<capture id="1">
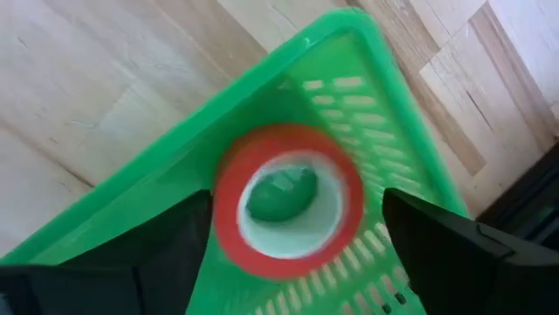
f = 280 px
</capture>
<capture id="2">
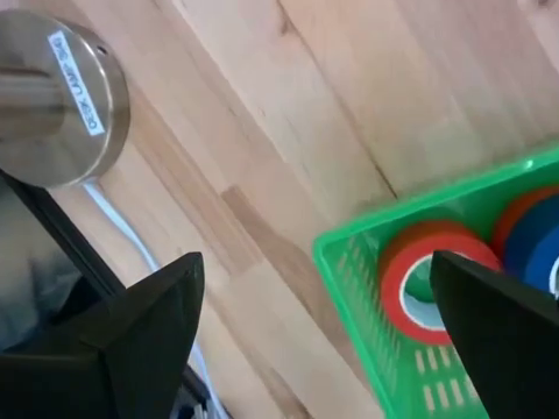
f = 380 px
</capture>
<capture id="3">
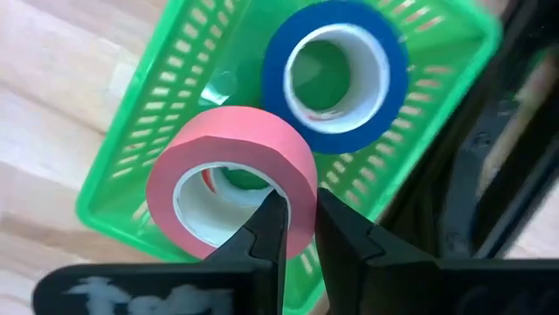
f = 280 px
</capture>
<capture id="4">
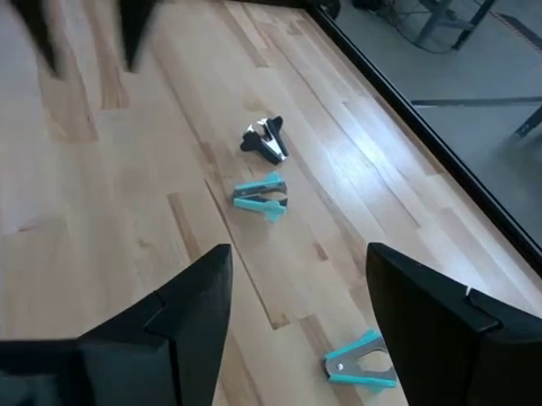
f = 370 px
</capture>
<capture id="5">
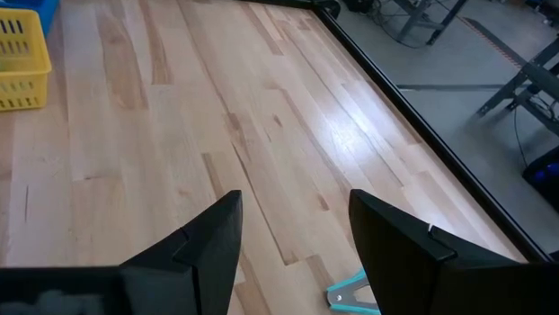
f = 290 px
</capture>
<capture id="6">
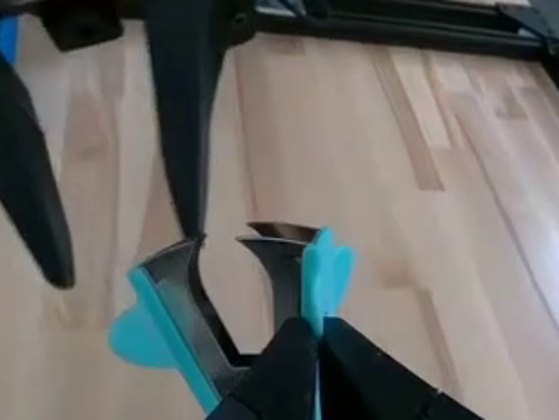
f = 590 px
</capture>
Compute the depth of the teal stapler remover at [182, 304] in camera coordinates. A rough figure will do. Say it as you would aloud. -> Five inches
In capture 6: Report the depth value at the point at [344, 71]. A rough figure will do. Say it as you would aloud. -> Twenty-three inches
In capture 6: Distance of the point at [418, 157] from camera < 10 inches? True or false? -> False
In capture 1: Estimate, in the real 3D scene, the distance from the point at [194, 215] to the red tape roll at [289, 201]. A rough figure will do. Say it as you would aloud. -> Two inches
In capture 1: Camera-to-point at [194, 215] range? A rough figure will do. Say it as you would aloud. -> Three inches
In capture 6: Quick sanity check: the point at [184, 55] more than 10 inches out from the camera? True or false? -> False
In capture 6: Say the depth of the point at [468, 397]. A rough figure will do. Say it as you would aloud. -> Fifteen inches
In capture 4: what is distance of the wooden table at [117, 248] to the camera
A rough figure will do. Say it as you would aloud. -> Twelve inches
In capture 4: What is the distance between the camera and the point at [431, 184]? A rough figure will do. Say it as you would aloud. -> Twenty inches
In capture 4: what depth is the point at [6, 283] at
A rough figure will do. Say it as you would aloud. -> Ten inches
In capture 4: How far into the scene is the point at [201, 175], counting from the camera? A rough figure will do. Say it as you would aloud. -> Fifteen inches
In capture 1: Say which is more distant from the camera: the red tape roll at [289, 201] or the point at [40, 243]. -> The red tape roll at [289, 201]
